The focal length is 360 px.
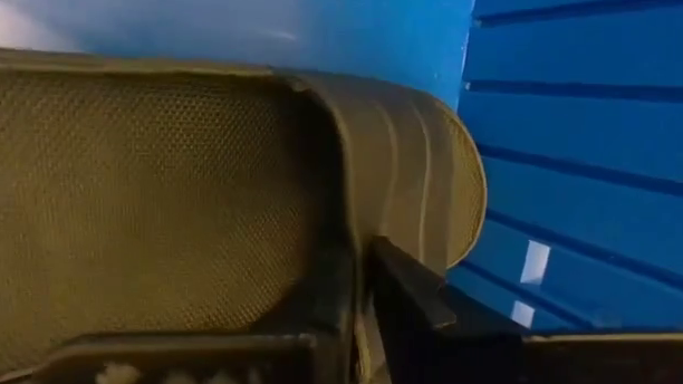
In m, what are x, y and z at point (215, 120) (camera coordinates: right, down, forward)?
(-0.038, -0.022, 0.110)

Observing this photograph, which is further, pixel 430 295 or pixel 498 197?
pixel 498 197

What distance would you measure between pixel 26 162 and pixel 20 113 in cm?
1.3

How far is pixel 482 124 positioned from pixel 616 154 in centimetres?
5.8

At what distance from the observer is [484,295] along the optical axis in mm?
171

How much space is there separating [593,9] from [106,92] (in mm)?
165

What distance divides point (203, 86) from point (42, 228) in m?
0.060

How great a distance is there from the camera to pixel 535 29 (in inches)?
5.99

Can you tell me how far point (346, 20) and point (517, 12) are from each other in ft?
0.251

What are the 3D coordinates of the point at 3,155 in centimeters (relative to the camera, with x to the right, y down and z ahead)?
(-8.7, -0.9, 9.1)

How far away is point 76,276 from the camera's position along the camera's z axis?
105mm

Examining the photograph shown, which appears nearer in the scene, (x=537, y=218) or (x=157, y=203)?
(x=157, y=203)

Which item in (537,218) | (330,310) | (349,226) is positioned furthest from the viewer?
(537,218)

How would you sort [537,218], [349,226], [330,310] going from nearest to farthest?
[330,310]
[349,226]
[537,218]

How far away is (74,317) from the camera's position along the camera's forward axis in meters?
0.108

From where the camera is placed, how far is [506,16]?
16.3 cm

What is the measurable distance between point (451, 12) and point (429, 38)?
18 millimetres

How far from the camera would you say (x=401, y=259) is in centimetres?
8.8

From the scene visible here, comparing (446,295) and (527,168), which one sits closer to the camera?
(446,295)

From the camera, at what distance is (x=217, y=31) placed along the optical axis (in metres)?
0.120

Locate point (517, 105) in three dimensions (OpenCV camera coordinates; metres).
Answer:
(0.076, -0.038, 0.159)

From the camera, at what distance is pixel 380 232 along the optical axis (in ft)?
0.341

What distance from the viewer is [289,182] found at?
0.400 feet
